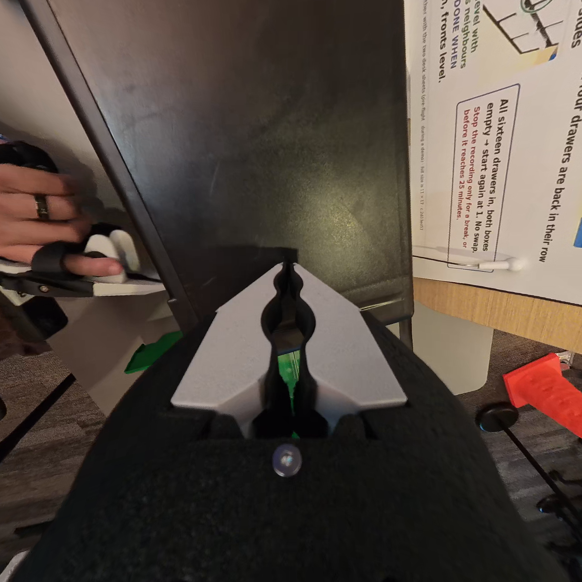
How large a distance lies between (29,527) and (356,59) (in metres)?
2.840

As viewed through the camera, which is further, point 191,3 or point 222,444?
point 191,3

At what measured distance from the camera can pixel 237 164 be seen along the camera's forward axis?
0.130 metres

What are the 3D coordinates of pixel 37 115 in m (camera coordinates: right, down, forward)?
(-0.290, -0.201, 0.279)

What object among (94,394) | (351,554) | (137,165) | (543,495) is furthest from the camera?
(543,495)

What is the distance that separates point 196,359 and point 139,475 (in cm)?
3.2

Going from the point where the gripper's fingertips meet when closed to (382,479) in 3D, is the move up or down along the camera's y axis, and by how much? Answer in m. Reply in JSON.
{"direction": "down", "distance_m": 0.051}

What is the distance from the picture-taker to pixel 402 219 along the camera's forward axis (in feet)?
0.499

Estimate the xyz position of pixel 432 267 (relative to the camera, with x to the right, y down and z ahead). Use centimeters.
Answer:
(13.7, -2.3, 23.6)

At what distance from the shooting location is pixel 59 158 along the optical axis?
298mm

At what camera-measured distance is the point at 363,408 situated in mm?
63

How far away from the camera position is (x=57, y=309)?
0.296 meters

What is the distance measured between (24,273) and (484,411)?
2065 mm

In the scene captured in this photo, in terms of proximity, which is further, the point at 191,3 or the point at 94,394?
the point at 94,394

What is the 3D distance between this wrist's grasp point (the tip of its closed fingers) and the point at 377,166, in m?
0.076

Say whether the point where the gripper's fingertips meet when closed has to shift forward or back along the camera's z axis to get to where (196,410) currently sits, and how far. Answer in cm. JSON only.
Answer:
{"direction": "back", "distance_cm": 9.0}

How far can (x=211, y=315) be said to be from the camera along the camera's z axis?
9.4 centimetres

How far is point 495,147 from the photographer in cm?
16.8

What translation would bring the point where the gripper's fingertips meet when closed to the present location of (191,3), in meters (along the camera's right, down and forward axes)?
(-0.041, -0.107, -0.049)

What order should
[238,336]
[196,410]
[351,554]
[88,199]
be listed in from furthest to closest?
[88,199]
[238,336]
[196,410]
[351,554]

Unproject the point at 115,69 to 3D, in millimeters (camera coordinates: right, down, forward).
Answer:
(-79, -99, 109)

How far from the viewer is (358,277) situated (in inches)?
6.41

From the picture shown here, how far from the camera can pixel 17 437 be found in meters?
0.624

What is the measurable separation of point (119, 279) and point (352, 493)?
27.8 centimetres

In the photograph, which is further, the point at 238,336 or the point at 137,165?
the point at 137,165

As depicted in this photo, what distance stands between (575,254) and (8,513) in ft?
9.159

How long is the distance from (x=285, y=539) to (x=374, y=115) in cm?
16.5
